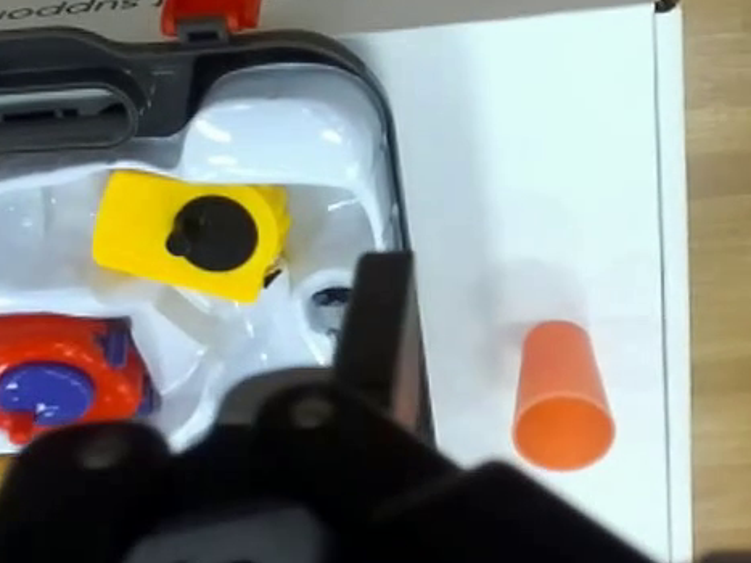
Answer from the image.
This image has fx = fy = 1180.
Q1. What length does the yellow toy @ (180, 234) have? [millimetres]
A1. 63 millimetres

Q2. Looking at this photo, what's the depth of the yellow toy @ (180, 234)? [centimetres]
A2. 40.3 centimetres

